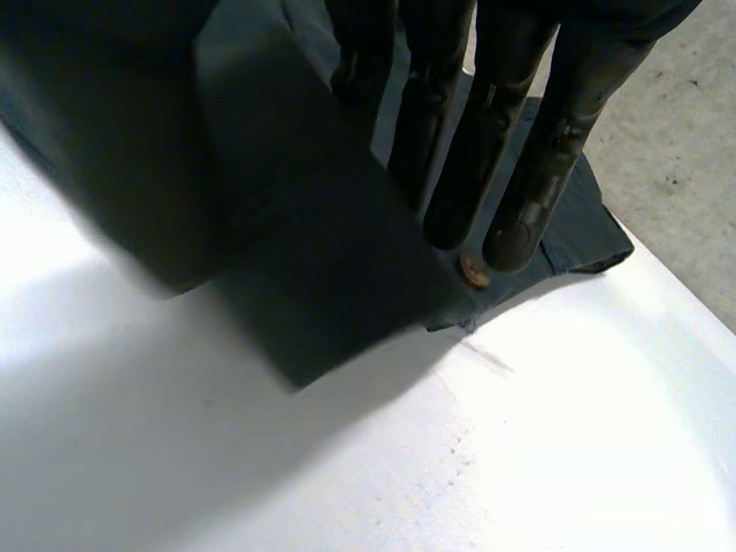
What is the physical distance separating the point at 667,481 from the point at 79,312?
0.904ft

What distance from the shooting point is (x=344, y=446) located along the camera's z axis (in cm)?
13.9

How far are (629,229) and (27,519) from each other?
683 millimetres

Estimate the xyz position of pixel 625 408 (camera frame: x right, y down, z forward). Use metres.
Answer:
(0.150, 0.078, 0.257)

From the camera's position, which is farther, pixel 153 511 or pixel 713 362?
pixel 713 362

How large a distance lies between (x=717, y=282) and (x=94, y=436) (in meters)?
0.683

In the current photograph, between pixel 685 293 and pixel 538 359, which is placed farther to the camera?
pixel 685 293

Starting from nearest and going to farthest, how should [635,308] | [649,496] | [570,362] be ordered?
[649,496], [570,362], [635,308]

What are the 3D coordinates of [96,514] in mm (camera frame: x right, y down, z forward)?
(-56, 51, 94)

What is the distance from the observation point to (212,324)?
141 millimetres

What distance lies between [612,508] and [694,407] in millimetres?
175

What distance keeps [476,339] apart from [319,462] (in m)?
0.113

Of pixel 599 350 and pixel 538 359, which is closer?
pixel 538 359

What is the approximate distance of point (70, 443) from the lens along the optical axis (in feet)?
0.328

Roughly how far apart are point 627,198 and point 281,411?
622 millimetres

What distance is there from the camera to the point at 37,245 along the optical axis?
0.414 feet

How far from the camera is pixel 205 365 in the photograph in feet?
0.430

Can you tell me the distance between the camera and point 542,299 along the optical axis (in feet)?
0.954

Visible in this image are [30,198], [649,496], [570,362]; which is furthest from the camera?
[570,362]

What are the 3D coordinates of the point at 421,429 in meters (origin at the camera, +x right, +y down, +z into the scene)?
(0.020, 0.056, 0.161)

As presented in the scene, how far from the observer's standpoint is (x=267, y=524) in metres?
0.112

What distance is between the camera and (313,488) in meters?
0.125

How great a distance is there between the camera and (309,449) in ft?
0.433
